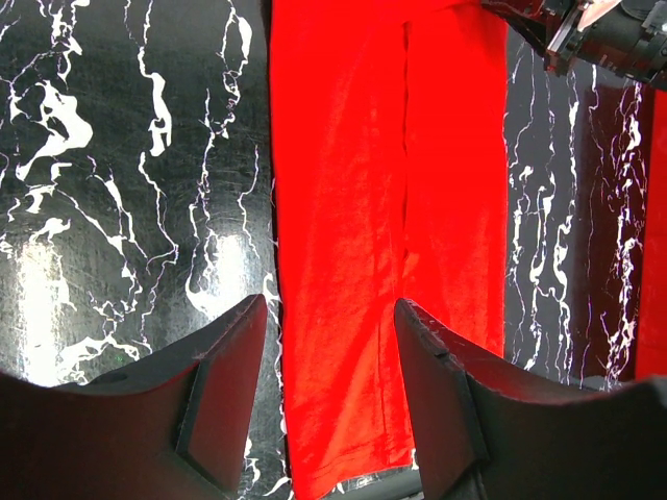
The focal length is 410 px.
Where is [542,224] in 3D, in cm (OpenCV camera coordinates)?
(22.6, -3.2, 44.0)

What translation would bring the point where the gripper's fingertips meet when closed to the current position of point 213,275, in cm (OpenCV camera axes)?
(-8.4, -0.4, 13.5)

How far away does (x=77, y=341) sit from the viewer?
249mm

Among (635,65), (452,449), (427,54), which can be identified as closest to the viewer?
(452,449)

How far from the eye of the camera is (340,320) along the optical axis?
0.327 metres

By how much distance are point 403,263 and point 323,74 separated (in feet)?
0.540

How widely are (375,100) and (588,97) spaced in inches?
11.70

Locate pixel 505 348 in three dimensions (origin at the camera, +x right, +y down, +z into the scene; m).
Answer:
(0.182, 0.101, 0.430)

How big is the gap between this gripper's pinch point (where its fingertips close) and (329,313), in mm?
176

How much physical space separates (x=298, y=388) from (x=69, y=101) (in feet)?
0.809

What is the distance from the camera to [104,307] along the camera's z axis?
0.837 feet

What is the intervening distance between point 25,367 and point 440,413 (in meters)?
0.257

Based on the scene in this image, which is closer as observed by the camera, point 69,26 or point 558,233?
point 69,26

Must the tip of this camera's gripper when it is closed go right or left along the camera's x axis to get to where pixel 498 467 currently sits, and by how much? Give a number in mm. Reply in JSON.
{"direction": "right", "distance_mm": 27}

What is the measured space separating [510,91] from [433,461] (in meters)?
0.404

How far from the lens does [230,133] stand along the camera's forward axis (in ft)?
0.929

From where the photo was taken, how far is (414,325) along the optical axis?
0.119m

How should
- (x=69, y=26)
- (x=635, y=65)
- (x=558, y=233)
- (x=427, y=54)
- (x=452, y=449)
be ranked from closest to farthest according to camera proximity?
(x=452, y=449), (x=69, y=26), (x=635, y=65), (x=427, y=54), (x=558, y=233)

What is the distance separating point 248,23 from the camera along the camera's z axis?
28.3 cm

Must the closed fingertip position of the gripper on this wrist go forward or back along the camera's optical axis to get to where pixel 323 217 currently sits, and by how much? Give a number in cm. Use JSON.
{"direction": "forward", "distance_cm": 16.4}

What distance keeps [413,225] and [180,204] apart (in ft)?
0.617

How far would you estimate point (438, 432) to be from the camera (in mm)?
92

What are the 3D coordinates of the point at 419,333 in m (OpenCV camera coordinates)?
(0.023, 0.022, 0.112)

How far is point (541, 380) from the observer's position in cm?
7.8

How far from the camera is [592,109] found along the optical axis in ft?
1.530

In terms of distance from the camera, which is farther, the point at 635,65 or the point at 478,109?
the point at 478,109

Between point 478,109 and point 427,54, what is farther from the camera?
point 478,109
